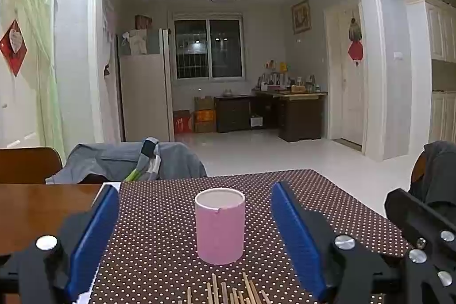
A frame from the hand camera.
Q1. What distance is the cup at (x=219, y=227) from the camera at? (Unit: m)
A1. Its depth is about 0.390 metres.

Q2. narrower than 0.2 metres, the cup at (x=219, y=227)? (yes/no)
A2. yes

